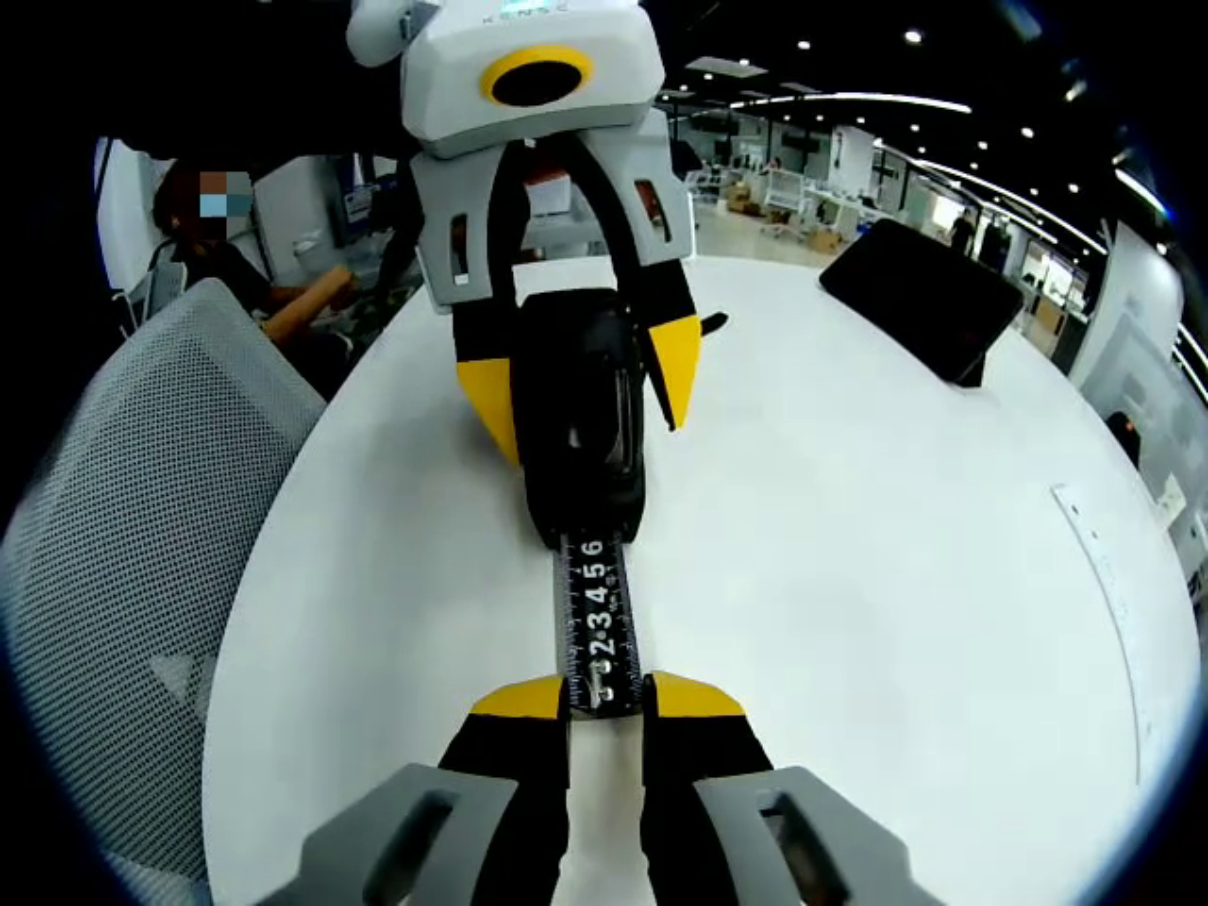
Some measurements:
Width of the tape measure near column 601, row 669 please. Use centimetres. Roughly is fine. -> 2 cm
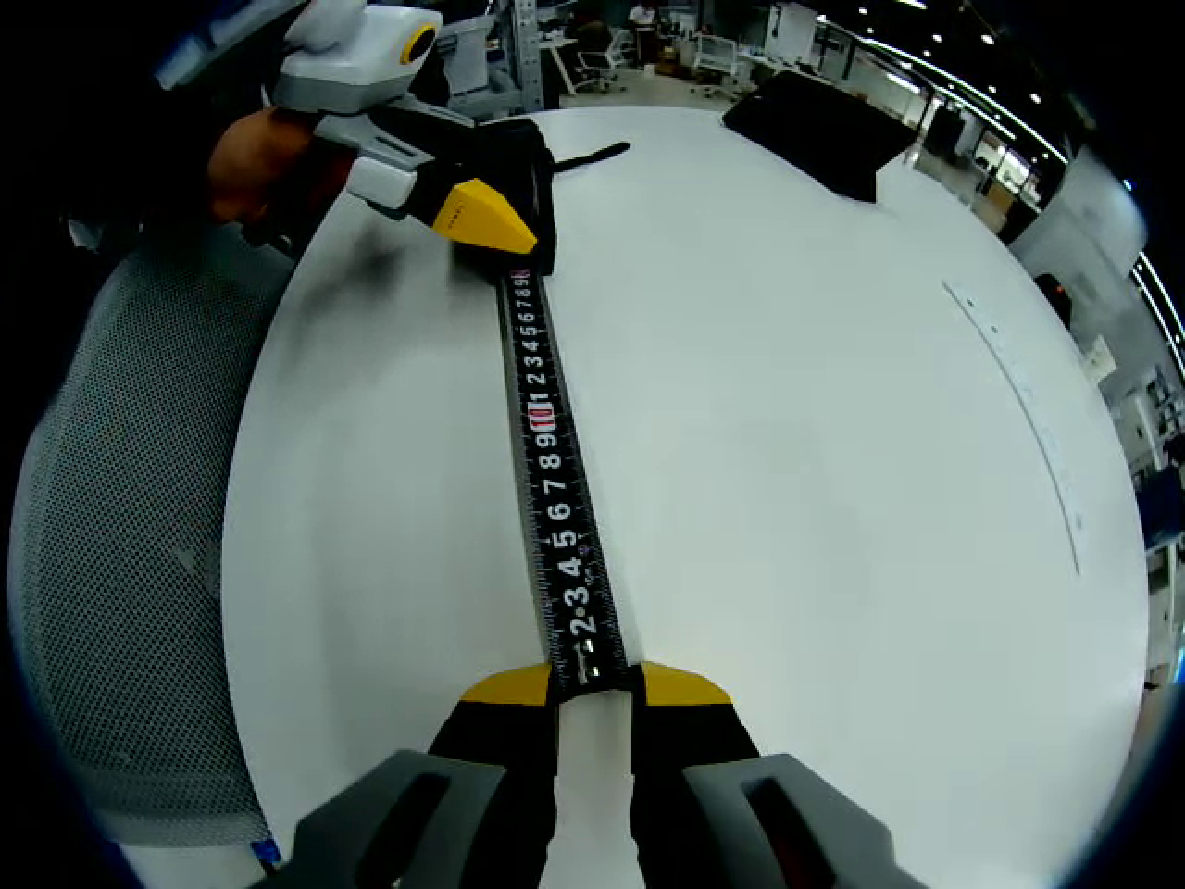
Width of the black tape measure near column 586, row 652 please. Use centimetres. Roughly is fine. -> 2 cm
